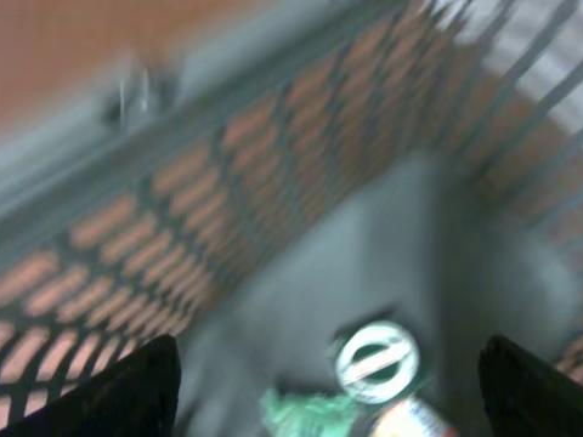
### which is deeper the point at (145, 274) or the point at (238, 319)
the point at (238, 319)

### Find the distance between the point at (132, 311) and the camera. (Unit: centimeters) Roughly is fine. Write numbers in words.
twenty-five centimetres

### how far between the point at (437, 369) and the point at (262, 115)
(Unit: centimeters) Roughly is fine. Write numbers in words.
twenty-eight centimetres

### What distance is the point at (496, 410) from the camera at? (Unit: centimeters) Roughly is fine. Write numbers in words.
eight centimetres

